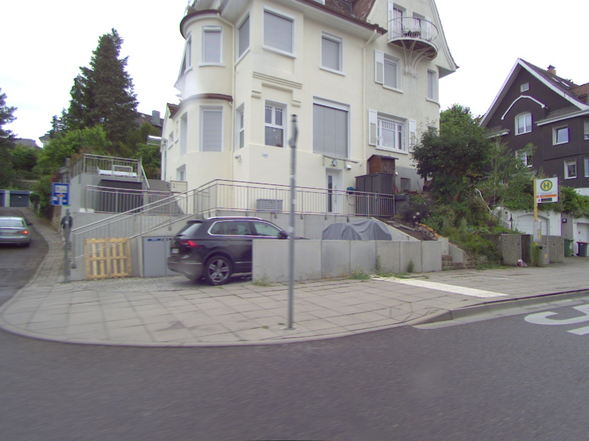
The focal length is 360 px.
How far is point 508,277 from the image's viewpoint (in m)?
9.57

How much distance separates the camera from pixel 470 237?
13.7m

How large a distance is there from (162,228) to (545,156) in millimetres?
34674

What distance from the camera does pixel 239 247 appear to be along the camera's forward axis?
9.07 metres

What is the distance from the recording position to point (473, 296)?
260 inches

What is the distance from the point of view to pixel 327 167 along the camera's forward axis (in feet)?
55.2

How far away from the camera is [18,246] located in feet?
57.0

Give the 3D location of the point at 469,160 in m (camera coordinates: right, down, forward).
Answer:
(7.54, -2.51, 15.76)

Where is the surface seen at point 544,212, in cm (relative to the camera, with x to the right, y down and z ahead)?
(1509, -46, 2209)

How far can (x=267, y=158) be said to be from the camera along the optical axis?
14868 millimetres

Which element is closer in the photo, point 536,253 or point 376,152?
point 536,253

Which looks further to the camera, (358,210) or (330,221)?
(358,210)

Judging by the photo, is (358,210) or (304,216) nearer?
(304,216)

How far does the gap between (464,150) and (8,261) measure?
18799 mm

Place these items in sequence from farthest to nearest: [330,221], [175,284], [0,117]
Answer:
[0,117]
[330,221]
[175,284]

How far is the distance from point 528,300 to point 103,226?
12.8 meters

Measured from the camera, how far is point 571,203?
76.7 feet

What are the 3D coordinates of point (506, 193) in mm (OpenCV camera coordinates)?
(11726, -1427, 20269)

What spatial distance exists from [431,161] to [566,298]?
9.62 meters

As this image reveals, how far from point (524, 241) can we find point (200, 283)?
13.8 meters

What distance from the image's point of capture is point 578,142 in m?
31.0

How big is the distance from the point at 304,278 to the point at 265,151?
23.2 ft

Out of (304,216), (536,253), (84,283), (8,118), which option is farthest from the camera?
(8,118)
